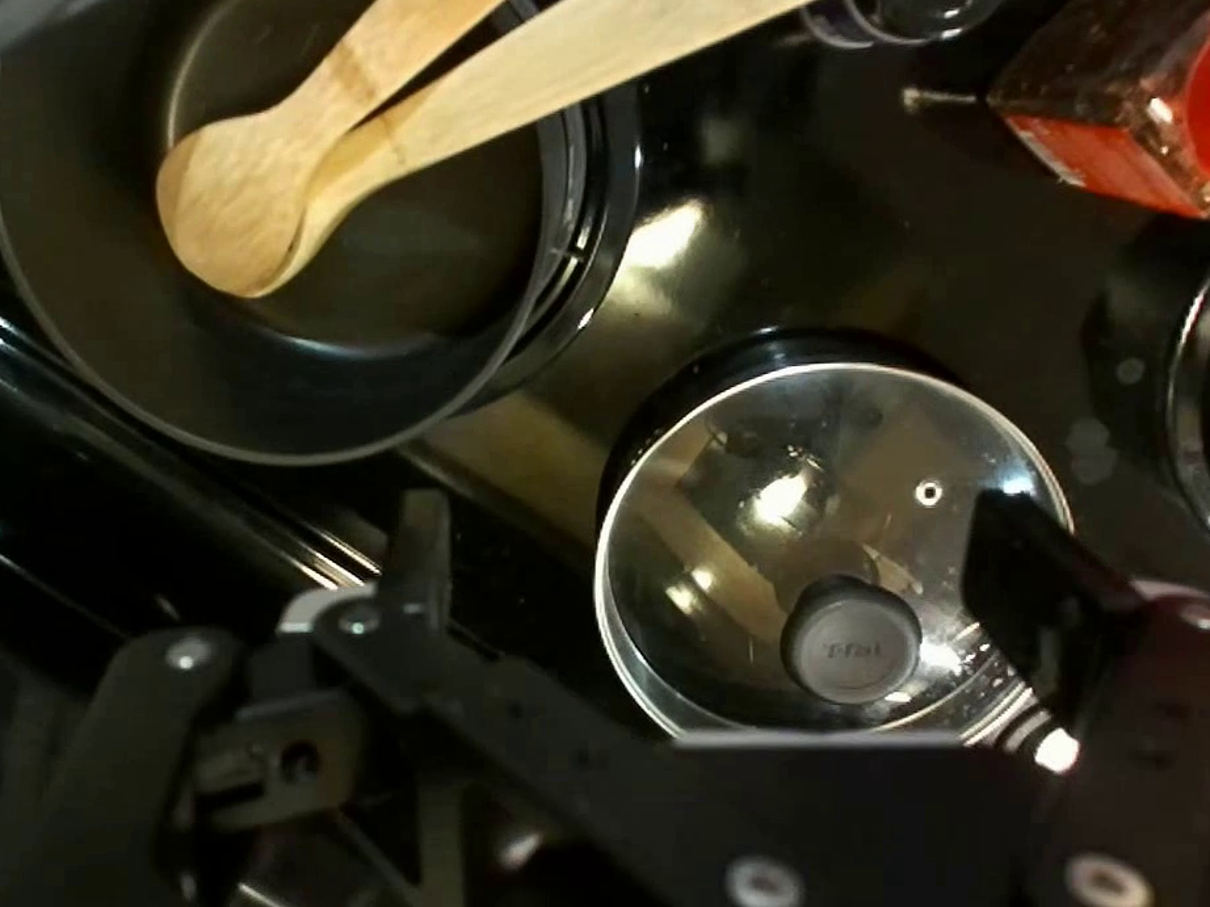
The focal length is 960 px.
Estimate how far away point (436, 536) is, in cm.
14.2
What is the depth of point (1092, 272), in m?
0.399
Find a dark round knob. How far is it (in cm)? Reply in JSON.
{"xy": [849, 629], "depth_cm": 37.1}
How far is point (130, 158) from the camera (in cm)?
39.5
